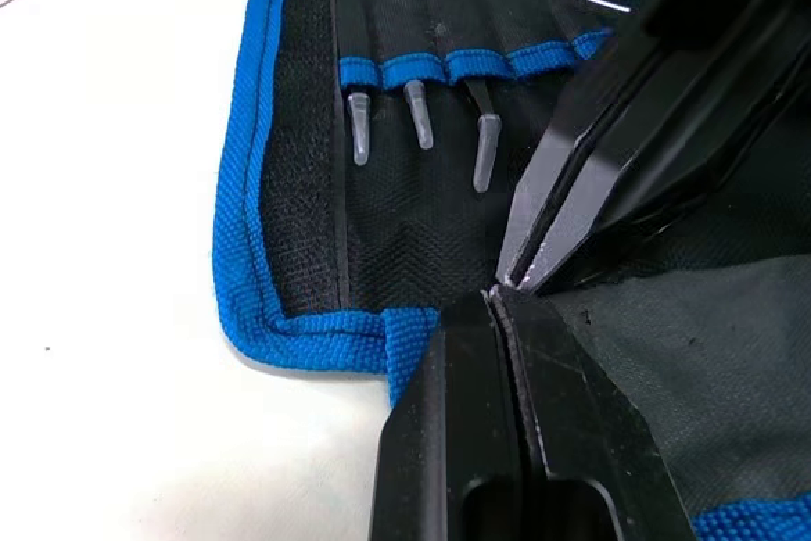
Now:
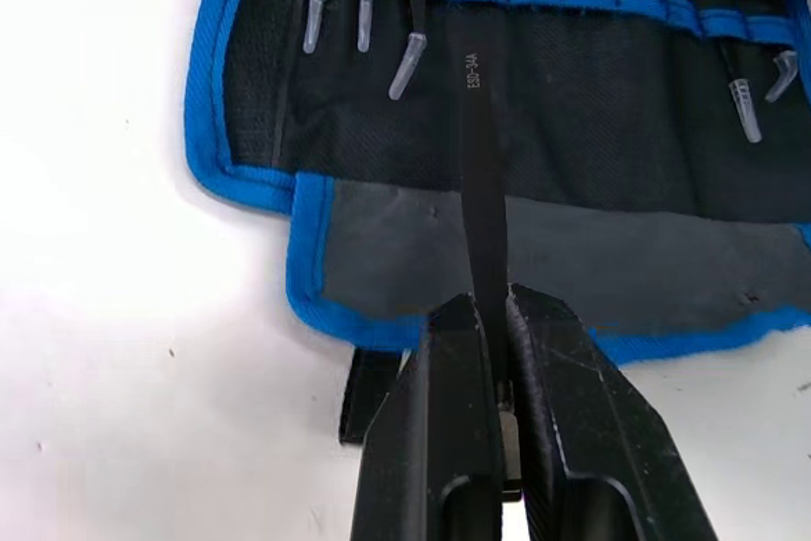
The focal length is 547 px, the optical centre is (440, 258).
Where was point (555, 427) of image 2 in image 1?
on the gripper
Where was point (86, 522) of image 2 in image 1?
out of view
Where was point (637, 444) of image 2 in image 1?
on the gripper
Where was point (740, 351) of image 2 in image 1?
out of view
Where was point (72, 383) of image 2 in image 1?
out of view
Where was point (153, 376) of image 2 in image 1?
out of view
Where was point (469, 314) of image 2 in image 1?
on the gripper
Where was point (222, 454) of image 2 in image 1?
out of view
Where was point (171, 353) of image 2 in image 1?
out of view
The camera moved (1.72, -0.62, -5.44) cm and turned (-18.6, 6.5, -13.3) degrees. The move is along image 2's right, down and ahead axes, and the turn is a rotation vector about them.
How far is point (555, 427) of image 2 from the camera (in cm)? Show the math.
In image 1: it moves with the camera, so can't triangulate
Estimated depth ≈ 6.2 cm
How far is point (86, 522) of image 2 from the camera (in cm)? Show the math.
In image 1: out of view, so can't triangulate
Estimated depth ≈ 10.6 cm
